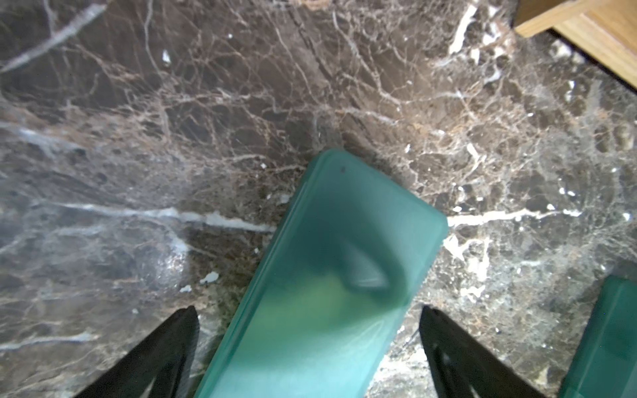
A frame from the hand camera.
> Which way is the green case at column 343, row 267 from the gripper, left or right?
Right.
